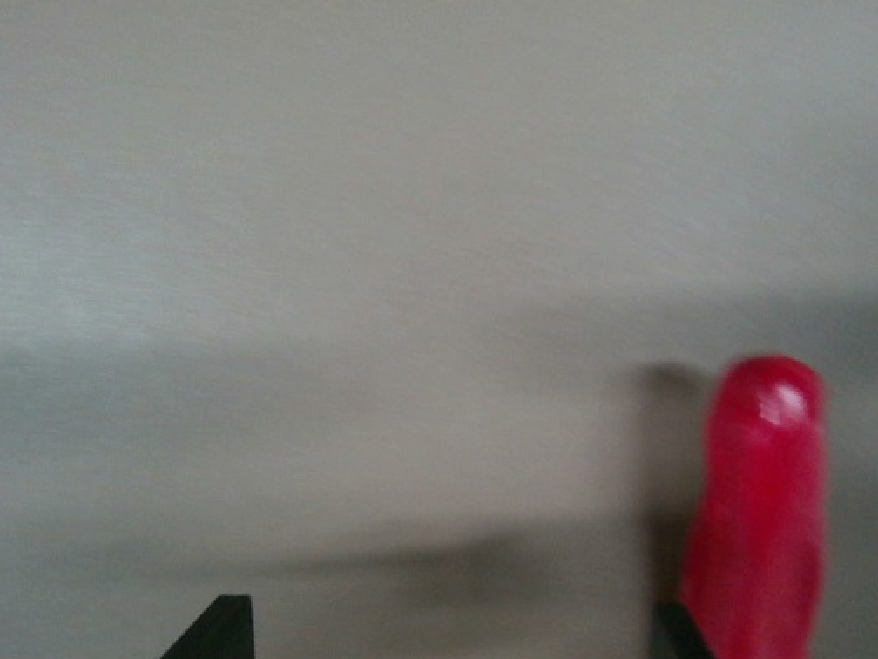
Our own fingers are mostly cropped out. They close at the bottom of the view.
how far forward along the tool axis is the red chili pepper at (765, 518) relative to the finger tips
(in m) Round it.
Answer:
0.02 m more.
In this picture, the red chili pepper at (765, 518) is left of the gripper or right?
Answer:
Should be right.
